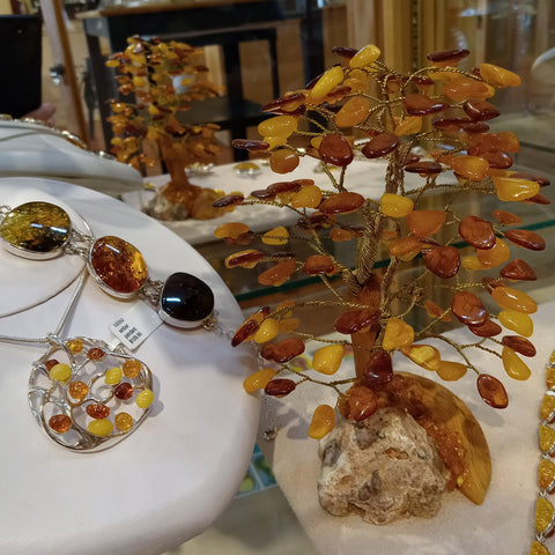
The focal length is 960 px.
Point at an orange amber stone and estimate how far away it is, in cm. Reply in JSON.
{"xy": [341, 202], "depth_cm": 37.2}
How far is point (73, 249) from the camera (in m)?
0.46
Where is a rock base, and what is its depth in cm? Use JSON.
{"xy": [380, 468], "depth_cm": 42.3}
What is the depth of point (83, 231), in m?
0.47
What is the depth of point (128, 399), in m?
0.42
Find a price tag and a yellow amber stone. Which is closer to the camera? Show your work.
Price tag: at (135, 325), depth ≈ 44.7 cm
Yellow amber stone: at (468, 167), depth ≈ 36.2 cm
Depths: 36.2 < 44.7
Closer: yellow amber stone
